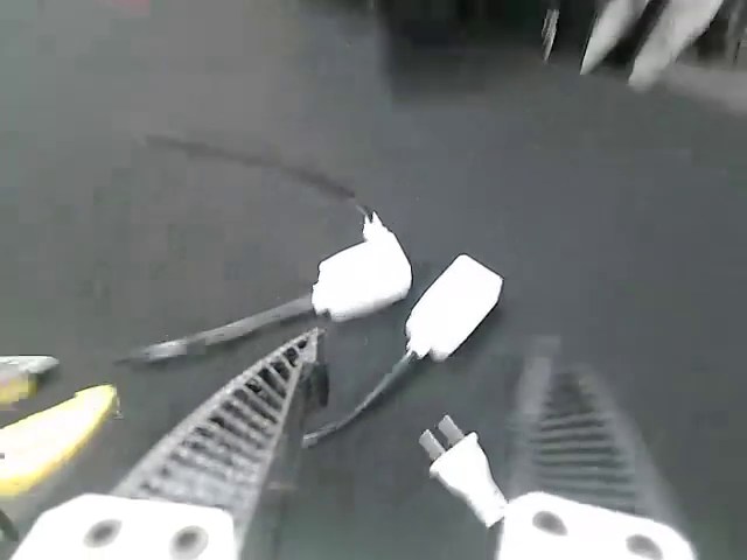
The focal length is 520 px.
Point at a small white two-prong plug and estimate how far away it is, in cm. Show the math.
Position in the image: (460, 466)
Opposite edges: (442, 482), (488, 462)
Size in the image = √((488 − 442)² + (482 − 462)²) = 50 px
Real size ≈ 2.6 cm
Distance = focal length × real size / size in the image = 520 × 2.6 / 50 = 27.0 cm
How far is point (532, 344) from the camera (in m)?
0.308
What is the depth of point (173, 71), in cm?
46.6
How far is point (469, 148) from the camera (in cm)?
38.7
